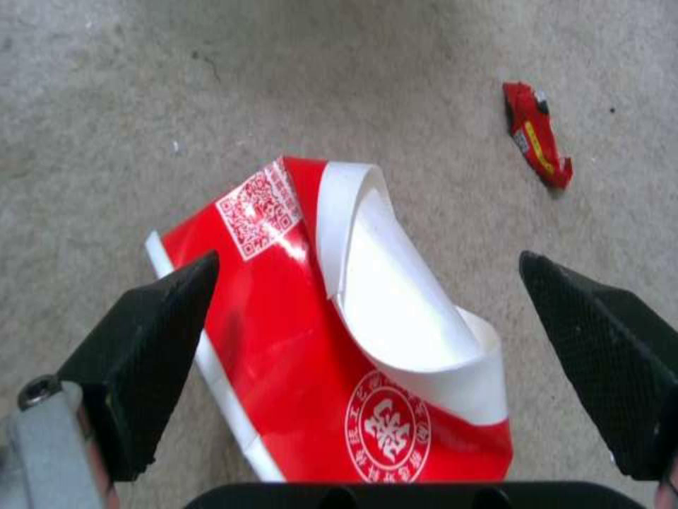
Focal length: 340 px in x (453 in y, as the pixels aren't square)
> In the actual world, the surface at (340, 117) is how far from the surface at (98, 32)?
My estimate is 147 millimeters.
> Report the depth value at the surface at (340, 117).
Roughly 223 millimeters from the viewpoint.
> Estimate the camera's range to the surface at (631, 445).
The camera is 77 millimeters from the surface at (631, 445).
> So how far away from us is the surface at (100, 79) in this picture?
191 millimeters, roughly.
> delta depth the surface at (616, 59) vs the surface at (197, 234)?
Something like 160 millimeters.
